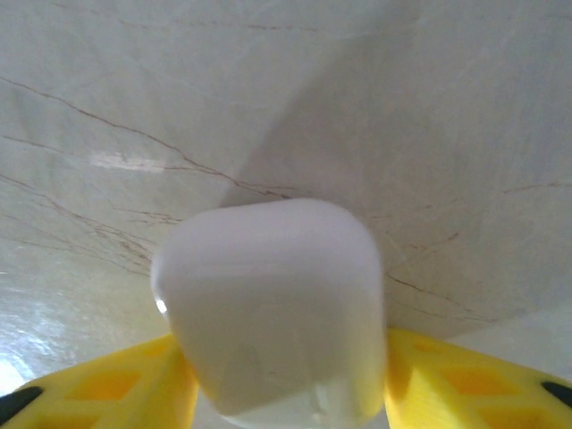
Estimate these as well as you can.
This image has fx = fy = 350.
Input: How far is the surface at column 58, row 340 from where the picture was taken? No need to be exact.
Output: 10 cm
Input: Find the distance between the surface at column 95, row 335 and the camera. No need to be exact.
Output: 10 cm
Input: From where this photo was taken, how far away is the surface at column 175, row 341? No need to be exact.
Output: 8 cm
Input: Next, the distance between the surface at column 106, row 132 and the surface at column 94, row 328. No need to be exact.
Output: 6 cm
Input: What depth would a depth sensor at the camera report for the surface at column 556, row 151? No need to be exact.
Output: 6 cm
